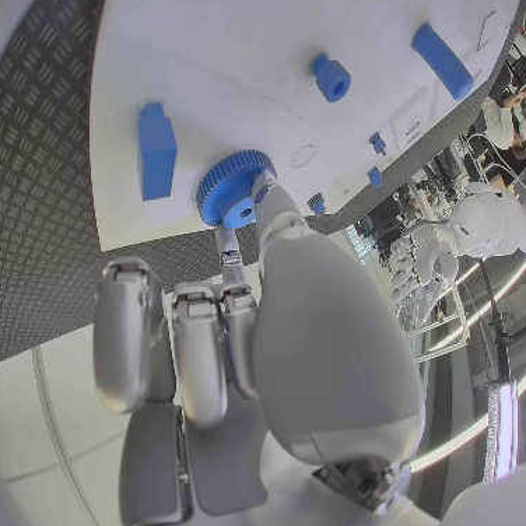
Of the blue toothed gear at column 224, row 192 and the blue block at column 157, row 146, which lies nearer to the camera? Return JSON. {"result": "blue block"}
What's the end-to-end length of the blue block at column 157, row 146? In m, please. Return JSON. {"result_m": 0.031}
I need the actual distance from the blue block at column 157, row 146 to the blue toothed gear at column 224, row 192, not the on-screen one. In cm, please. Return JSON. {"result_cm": 6.8}
